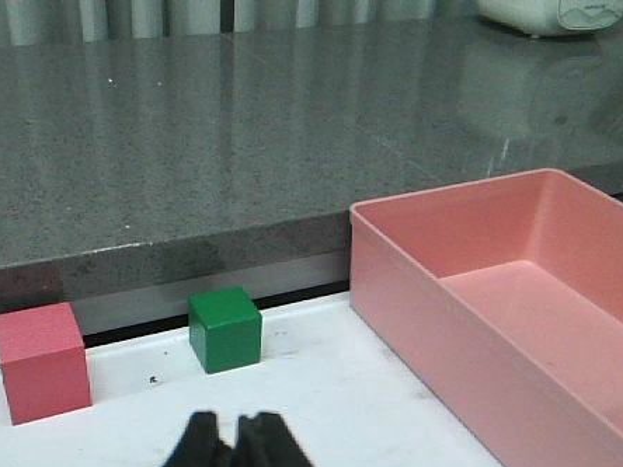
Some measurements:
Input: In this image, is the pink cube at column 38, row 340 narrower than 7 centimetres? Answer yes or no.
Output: Yes.
